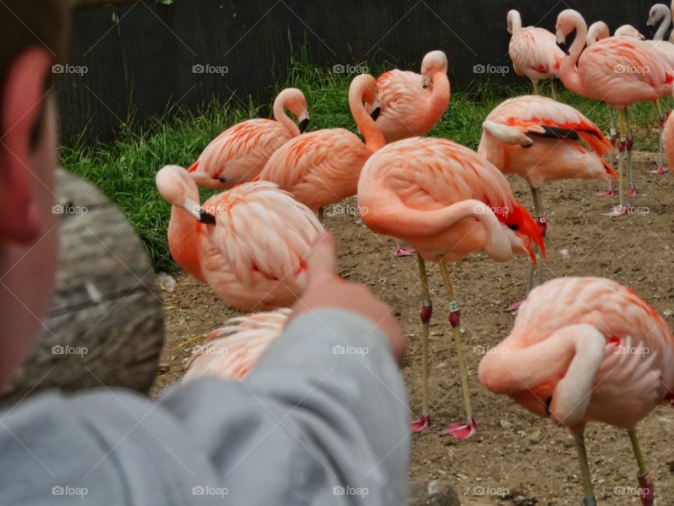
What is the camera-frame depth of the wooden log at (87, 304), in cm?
108.1
